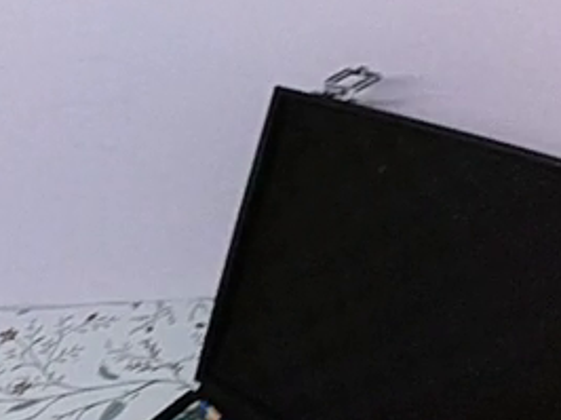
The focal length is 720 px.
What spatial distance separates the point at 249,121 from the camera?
0.52 metres

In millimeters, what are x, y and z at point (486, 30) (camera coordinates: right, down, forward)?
(141, -124, 472)

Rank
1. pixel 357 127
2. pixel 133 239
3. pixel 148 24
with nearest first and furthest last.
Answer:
1. pixel 357 127
2. pixel 148 24
3. pixel 133 239

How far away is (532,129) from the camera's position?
19.95 inches

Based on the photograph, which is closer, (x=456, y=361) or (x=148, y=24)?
(x=456, y=361)

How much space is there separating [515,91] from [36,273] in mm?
428

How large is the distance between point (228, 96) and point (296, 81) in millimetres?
50

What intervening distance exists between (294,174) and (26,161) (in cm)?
24.0

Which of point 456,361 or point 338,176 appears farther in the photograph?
point 338,176

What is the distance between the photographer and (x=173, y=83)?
1.680 feet

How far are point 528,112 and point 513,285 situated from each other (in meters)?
0.20

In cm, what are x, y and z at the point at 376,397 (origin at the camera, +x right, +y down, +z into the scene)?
(5.4, 10.6, 39.6)

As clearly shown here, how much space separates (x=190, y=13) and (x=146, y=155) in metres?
0.12

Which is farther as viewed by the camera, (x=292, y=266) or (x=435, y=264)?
(x=292, y=266)

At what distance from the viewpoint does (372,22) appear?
47.6cm

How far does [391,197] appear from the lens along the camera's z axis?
39.9 cm

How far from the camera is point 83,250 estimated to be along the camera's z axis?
59.8cm

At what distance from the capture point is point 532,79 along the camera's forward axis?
486mm

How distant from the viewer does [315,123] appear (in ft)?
1.43

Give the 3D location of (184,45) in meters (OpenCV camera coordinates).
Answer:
(-0.068, -0.116, 0.496)

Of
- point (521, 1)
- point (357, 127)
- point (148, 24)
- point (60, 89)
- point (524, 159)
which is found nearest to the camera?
point (524, 159)

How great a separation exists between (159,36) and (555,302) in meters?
0.32

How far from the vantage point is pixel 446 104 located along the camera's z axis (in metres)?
0.50
